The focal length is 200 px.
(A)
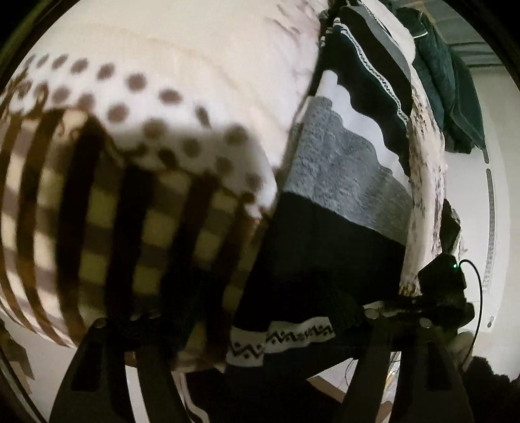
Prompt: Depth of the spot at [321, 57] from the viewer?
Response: 138 millimetres

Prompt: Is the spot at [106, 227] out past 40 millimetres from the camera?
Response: Yes

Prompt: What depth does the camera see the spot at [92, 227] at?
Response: 72 millimetres

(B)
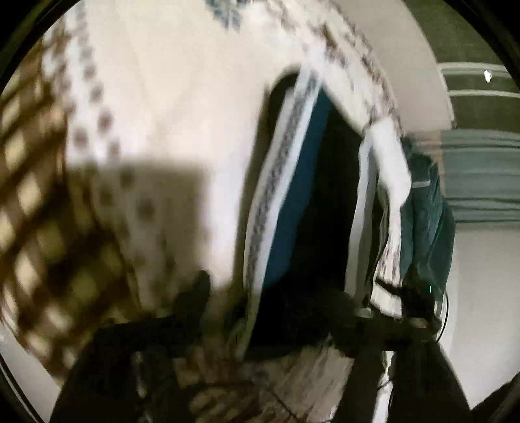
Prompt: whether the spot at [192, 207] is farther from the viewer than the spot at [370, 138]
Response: No

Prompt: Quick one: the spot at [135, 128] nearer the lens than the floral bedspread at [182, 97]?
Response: Yes

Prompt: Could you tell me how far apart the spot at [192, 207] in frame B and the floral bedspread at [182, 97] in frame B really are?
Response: 87 millimetres

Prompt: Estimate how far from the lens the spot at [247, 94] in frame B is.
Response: 165 millimetres

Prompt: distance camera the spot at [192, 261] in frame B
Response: 144 millimetres

